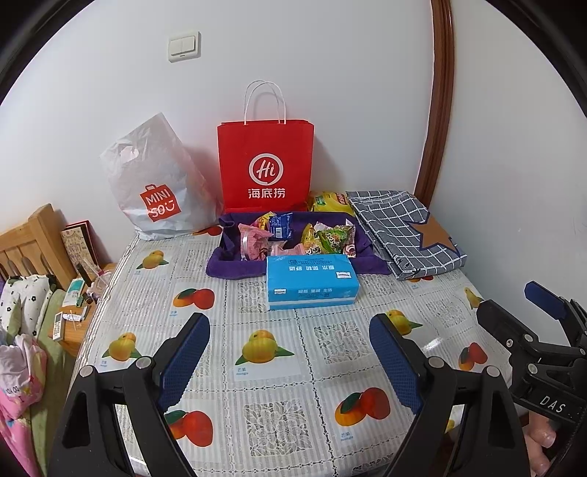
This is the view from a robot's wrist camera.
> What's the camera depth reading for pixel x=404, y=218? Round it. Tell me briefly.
Roughly 24 inches from the viewpoint.
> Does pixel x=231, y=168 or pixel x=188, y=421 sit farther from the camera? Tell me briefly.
Probably pixel x=231, y=168.
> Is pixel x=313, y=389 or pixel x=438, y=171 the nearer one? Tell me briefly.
Pixel x=313, y=389, I think.
